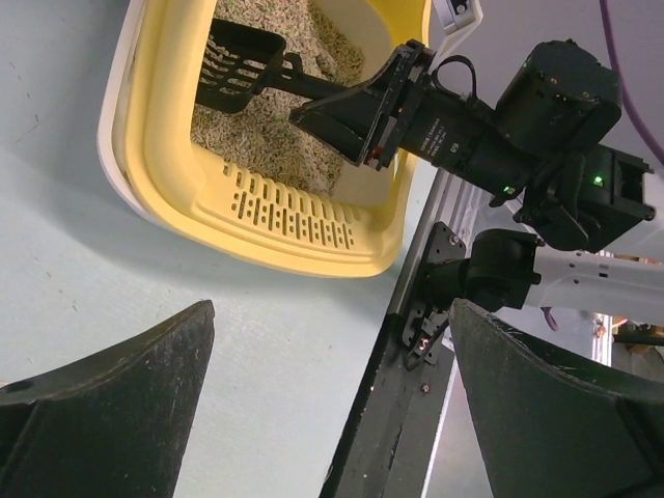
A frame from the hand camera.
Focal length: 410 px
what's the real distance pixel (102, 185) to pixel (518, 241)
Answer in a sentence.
The distance is about 0.414 m.

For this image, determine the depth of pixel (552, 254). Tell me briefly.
Roughly 0.429 m from the viewpoint.

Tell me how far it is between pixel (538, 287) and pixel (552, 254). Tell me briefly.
Close to 0.039 m.

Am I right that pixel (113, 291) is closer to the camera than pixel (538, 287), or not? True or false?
true

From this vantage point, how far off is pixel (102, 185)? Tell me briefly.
Looks like 0.340 m.

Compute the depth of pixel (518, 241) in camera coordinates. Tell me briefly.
0.445 m.

